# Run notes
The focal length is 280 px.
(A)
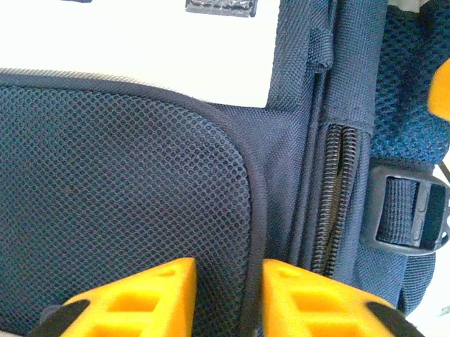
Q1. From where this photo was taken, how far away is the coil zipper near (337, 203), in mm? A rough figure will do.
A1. 103 mm.

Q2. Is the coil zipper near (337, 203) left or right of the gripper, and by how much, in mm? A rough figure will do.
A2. Right by 41 mm.

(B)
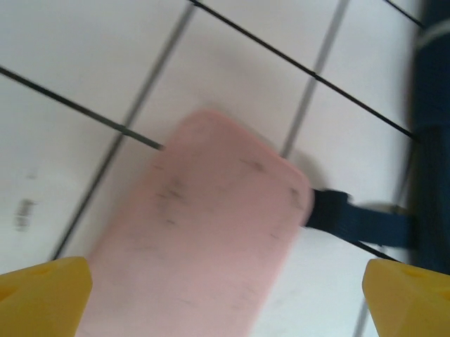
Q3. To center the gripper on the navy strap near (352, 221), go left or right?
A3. Right.

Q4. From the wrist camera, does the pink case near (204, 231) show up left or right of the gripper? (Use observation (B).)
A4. Left.

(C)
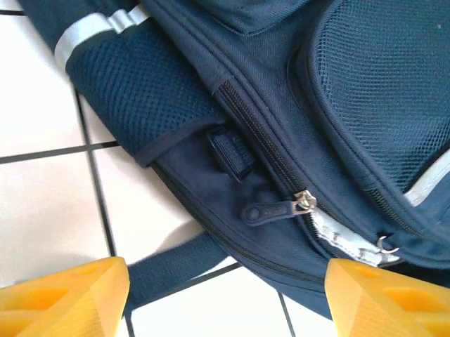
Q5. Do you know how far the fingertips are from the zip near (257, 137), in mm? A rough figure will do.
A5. 70 mm.

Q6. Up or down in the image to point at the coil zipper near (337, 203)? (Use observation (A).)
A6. Up.

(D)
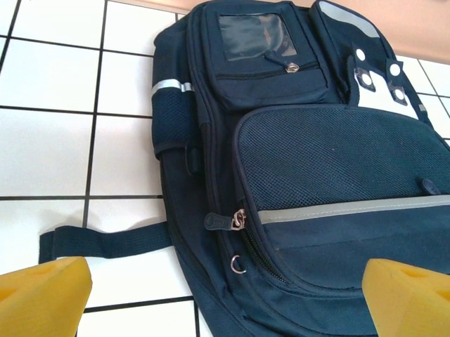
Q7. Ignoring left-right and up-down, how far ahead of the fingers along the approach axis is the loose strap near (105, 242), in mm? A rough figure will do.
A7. 126 mm.

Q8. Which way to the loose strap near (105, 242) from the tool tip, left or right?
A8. Left.

